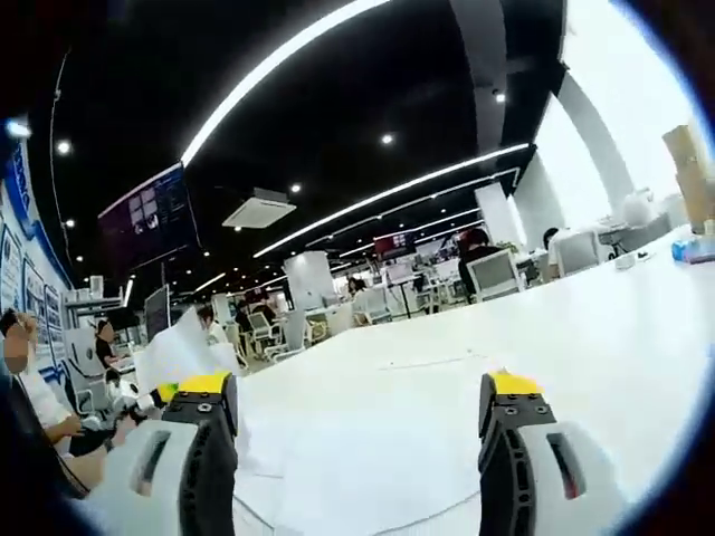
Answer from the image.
whats closer to the camera the spot at pixel x=537, y=192 or the spot at pixel x=359, y=469
Answer:
The spot at pixel x=359, y=469
How far does the camera sit from the spot at pixel x=494, y=112?
Answer:
2.11 m
The spot at pixel x=436, y=144 vs the spot at pixel x=493, y=225: is the first one farther from the camera?
Answer:
No
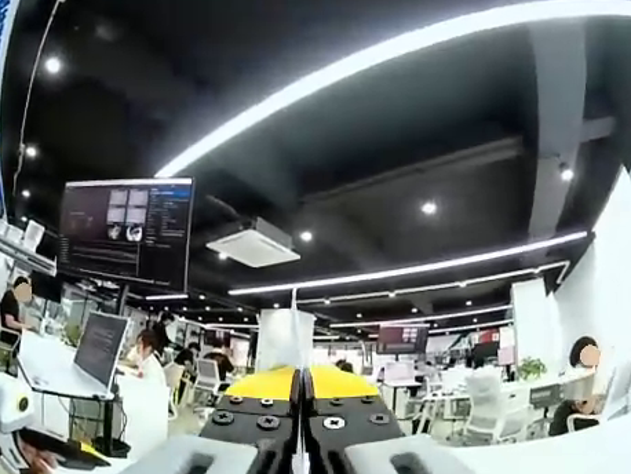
whats closer to the camera the spot at pixel x=361, y=316 or the spot at pixel x=363, y=98
Answer:
The spot at pixel x=363, y=98
How far does the camera sit from the spot at pixel x=124, y=290?
Answer:
0.85 m
The spot at pixel x=375, y=80 vs the spot at pixel x=250, y=24: is the first one farther from the camera?
Answer:
Yes
